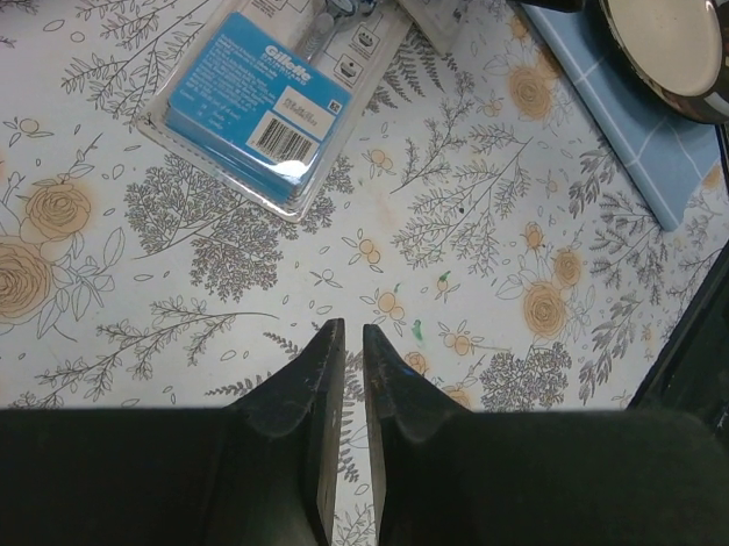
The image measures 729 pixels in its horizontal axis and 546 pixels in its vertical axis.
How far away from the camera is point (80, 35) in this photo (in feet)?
0.772

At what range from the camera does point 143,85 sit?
9.63 inches

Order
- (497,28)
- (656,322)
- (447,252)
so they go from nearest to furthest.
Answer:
(447,252) < (497,28) < (656,322)

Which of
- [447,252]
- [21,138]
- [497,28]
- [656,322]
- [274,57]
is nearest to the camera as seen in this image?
[21,138]

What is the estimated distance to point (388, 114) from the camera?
1.002 ft

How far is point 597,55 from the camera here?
1.266 feet

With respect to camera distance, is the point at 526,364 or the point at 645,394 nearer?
the point at 526,364

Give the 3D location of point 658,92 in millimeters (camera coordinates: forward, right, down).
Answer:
(385, 248, -152)

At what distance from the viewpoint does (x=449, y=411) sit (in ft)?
0.256

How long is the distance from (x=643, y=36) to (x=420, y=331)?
1.167 ft

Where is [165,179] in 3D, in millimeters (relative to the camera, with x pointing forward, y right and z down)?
(242, -107, -50)

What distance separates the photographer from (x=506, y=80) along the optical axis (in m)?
0.353

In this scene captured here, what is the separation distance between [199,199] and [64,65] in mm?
94

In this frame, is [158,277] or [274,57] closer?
[158,277]

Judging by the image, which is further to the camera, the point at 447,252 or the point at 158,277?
the point at 447,252

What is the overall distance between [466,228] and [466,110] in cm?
8.8

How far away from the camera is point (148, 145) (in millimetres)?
241

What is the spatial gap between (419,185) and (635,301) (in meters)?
0.215

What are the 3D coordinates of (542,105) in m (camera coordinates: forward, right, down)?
(0.365, 0.142, -0.134)

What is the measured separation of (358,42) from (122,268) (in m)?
0.207

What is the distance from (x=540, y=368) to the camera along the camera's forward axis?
325mm

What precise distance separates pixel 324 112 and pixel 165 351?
157 millimetres

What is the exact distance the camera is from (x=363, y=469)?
26.2 cm
